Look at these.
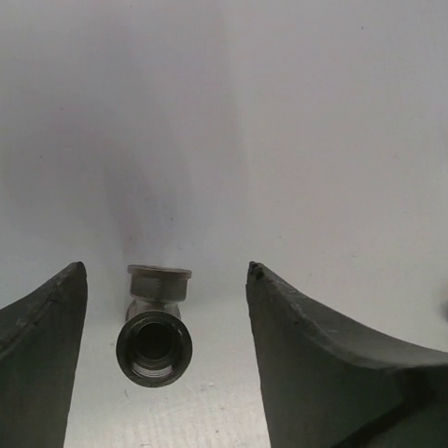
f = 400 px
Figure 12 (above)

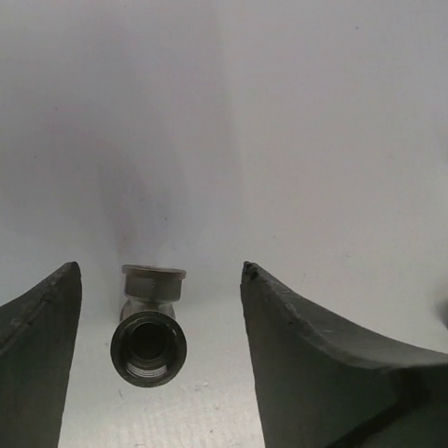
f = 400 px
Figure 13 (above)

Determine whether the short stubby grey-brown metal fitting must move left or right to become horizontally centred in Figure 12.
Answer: right
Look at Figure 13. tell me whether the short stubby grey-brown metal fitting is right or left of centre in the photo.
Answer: left
